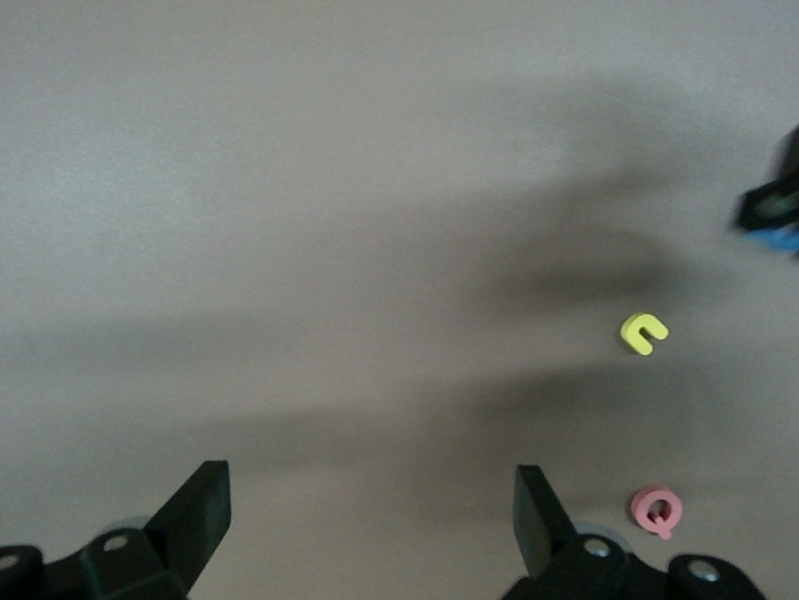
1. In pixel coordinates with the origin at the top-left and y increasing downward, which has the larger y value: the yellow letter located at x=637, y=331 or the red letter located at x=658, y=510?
the red letter
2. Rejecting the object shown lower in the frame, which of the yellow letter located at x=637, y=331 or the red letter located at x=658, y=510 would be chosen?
the yellow letter
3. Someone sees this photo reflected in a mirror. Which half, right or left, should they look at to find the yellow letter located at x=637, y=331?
left
